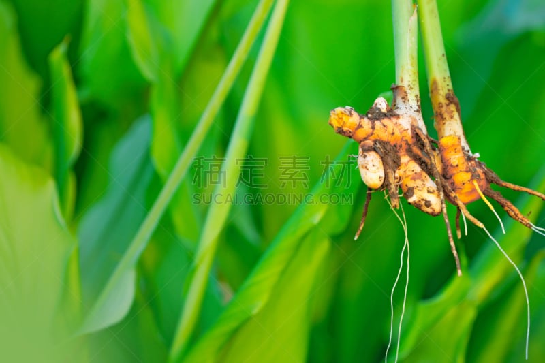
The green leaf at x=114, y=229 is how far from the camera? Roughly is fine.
69 centimetres.
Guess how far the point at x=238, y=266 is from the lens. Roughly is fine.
69 centimetres.
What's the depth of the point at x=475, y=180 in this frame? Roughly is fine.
56 centimetres.
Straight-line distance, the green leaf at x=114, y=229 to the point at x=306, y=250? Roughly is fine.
20 centimetres.
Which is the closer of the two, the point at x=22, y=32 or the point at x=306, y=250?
The point at x=306, y=250.
